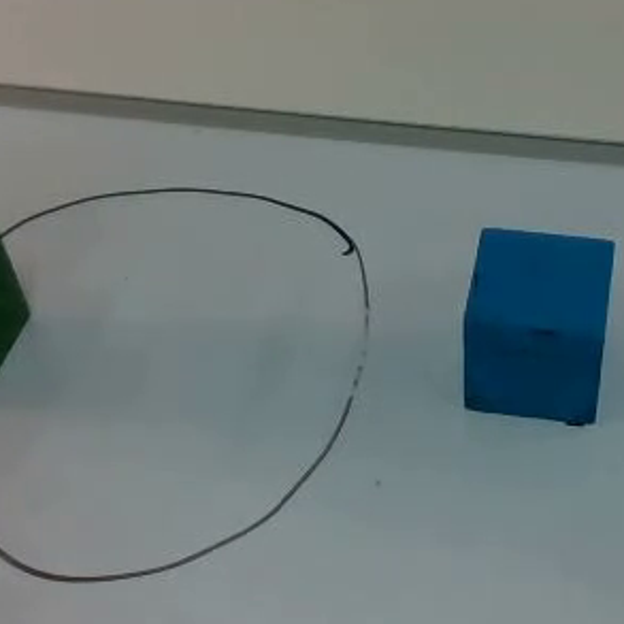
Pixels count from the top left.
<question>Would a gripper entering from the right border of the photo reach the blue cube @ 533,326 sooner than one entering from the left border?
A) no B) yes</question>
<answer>B</answer>
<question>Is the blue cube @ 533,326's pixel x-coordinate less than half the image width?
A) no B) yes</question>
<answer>A</answer>
